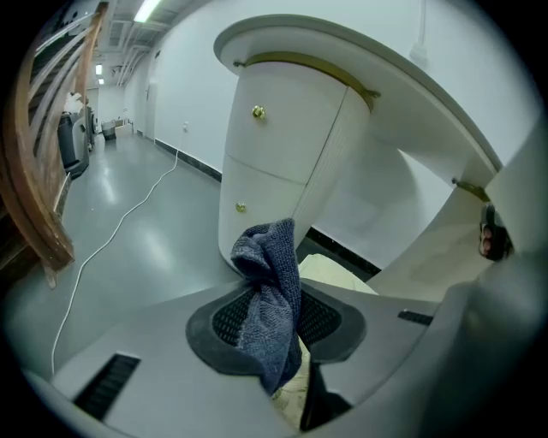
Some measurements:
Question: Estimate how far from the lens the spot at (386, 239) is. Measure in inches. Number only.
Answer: 25.0

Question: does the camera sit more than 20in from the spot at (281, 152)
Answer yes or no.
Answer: No

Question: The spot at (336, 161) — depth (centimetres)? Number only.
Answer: 27.4

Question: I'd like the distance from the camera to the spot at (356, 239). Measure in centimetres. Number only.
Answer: 73.8

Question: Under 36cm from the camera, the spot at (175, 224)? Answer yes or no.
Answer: No

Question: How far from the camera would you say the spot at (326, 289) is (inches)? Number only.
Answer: 3.1

